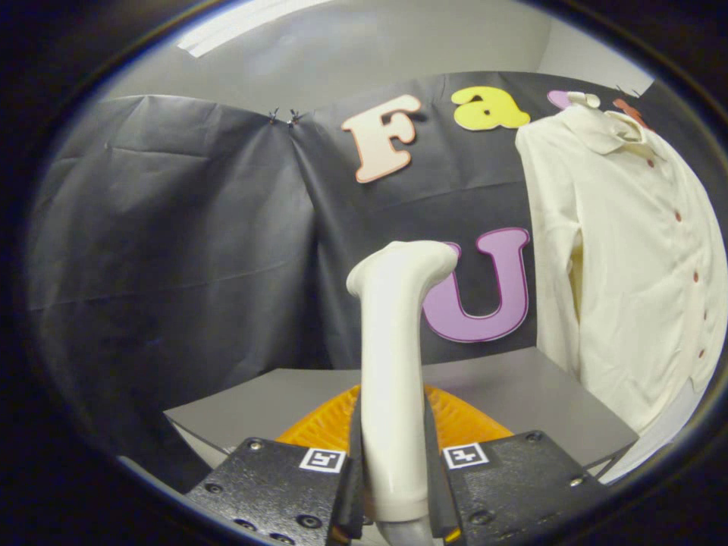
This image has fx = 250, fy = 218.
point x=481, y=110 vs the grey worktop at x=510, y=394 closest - The grey worktop at x=510, y=394
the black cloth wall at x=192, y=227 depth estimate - 452 millimetres
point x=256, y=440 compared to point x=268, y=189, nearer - Point x=256, y=440
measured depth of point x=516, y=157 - 490 millimetres
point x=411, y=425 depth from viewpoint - 90 millimetres
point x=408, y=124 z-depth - 598 millimetres
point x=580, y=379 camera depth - 173 millimetres
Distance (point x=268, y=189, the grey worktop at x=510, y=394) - 731 millimetres
